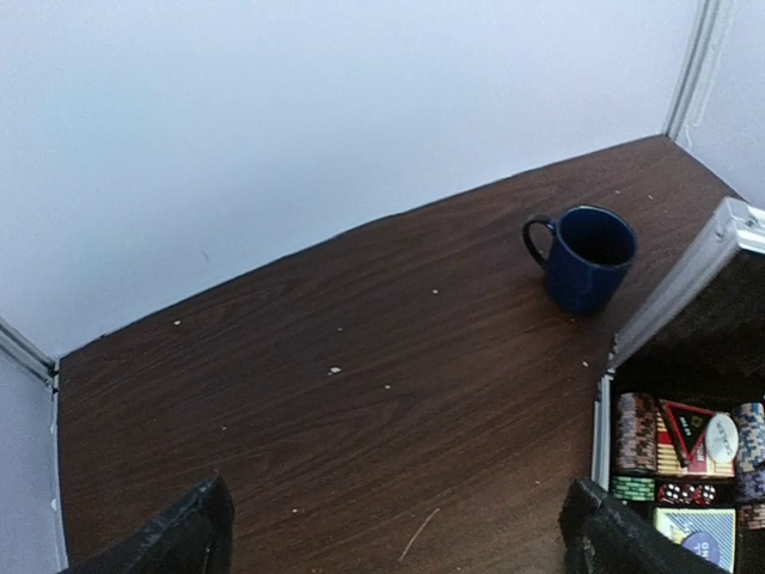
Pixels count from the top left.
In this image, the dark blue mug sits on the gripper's right.
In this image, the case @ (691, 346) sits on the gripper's right.
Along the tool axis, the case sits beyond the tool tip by 0.176 meters.
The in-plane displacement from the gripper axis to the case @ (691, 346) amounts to 0.251 meters to the right and 0.064 meters down.
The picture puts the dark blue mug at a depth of 0.410 meters.
